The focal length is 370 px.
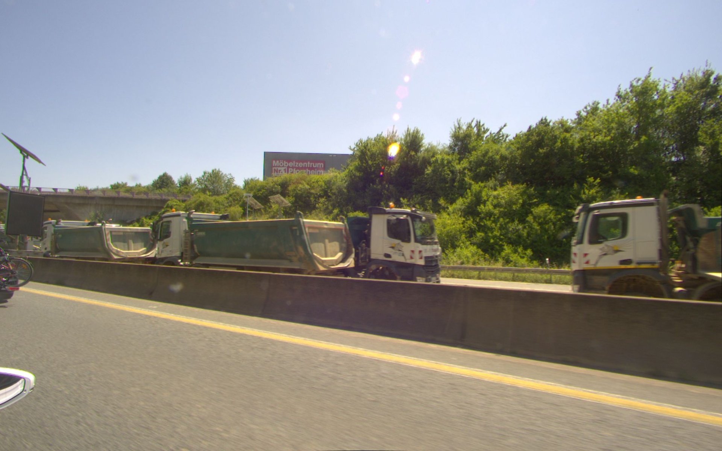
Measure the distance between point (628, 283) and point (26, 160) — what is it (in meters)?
26.6

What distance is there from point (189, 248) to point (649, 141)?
94.8ft

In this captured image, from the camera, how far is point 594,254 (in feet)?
33.2

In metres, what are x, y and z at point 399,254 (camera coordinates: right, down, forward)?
(1.31, 0.74, 12.68)

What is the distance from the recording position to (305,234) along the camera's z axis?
36.7 feet

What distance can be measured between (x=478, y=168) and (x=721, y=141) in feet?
53.0

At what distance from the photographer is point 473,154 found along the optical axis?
112 ft

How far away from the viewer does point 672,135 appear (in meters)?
27.5

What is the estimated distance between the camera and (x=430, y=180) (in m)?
37.3

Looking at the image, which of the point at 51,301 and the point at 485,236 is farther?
the point at 485,236

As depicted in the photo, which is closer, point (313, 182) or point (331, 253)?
point (331, 253)

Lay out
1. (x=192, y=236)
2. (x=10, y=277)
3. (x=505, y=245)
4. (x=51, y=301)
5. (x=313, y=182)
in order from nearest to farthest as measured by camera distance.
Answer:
(x=10, y=277) → (x=51, y=301) → (x=192, y=236) → (x=505, y=245) → (x=313, y=182)

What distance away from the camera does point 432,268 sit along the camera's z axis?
1308 centimetres

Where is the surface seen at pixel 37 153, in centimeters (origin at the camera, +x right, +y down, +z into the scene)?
(-1598, -373, 1817)

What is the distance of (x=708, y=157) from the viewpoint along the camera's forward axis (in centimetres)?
2356

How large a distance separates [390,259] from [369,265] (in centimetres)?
80

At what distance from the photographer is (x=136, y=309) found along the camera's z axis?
7.77 metres

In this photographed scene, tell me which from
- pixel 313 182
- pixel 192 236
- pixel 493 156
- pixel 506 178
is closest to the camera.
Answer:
pixel 192 236

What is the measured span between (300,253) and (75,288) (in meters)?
6.59

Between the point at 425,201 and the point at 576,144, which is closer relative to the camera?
the point at 576,144

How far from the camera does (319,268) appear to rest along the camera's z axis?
11228 mm

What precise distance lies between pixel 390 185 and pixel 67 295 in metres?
34.4

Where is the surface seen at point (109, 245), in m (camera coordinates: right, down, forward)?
(-12.19, 0.61, 17.85)
